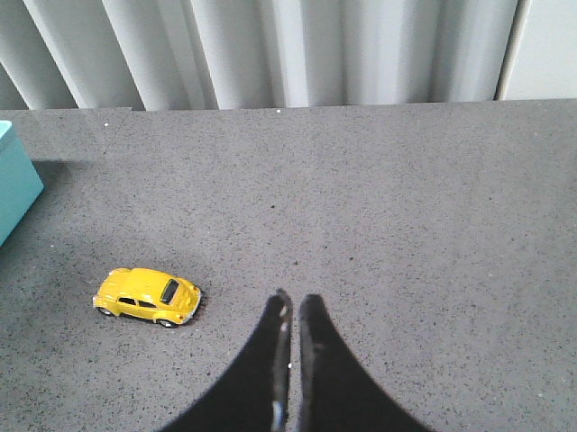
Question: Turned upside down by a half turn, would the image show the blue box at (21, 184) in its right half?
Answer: yes

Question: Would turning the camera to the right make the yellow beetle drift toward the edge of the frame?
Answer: yes

